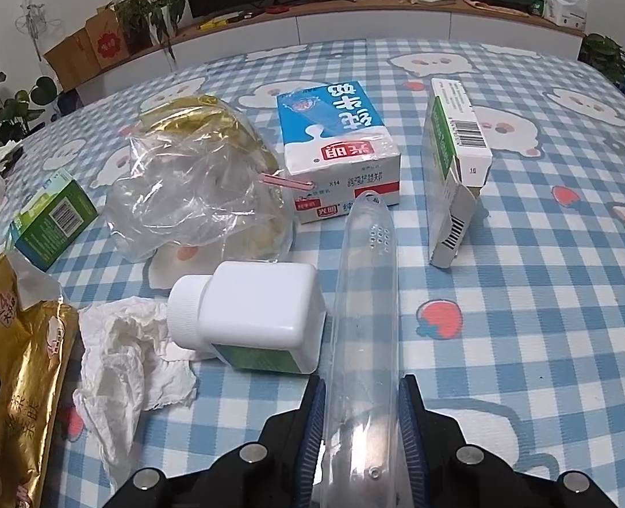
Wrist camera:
How far from the camera would you say the point at (554, 215) is? A rough figure will do. Write numbers in words.
Answer:
twenty centimetres
Could you work out the distance between the point at (127, 475) and the point at (278, 241)? A rough figure will do. Write numbers in words.
Answer:
fourteen centimetres
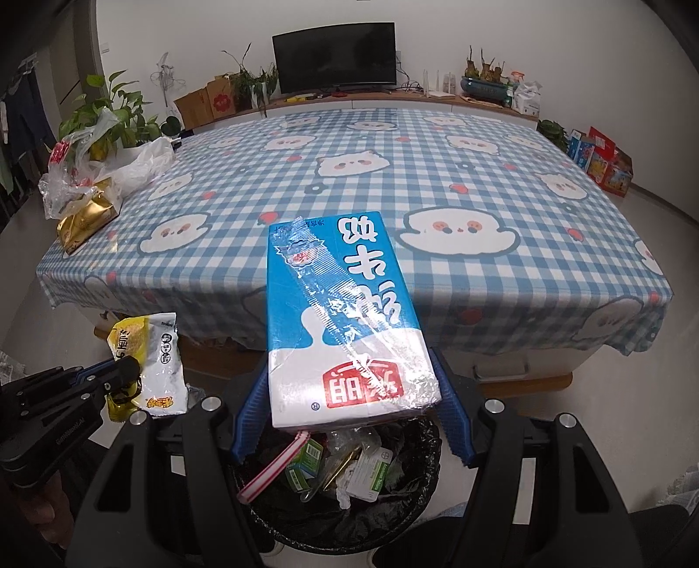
How far from the camera would you say the black-lined trash bin located at (397, 502) is? A rough figure will do. Write numbers in words.
Answer:
twenty-nine centimetres
Could you work out the distance between the point at (287, 304) and the checked worktop located at (437, 175)? A rough figure will do. Write numbers in words.
Answer:
twenty-nine centimetres
